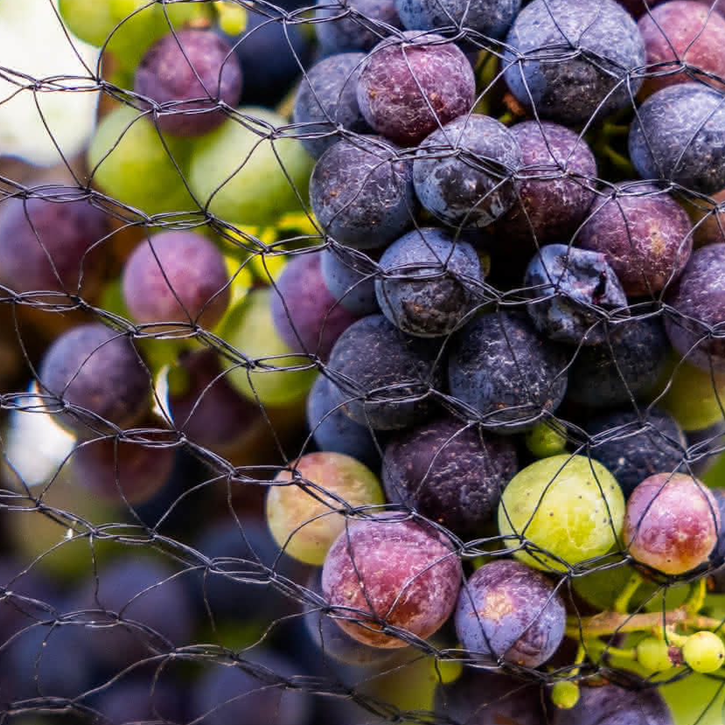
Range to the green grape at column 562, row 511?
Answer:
13.7 centimetres
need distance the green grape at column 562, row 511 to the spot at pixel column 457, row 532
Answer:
1.2 centimetres
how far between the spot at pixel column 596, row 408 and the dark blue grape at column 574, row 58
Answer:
3.7 centimetres
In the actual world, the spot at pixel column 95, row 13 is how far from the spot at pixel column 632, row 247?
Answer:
6.6 centimetres
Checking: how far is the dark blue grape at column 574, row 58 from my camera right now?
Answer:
13.8 centimetres
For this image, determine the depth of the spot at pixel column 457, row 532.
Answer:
14.2 centimetres
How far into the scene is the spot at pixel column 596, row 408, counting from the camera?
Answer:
14.9 centimetres
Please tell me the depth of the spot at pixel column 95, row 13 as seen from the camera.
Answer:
15.7 centimetres
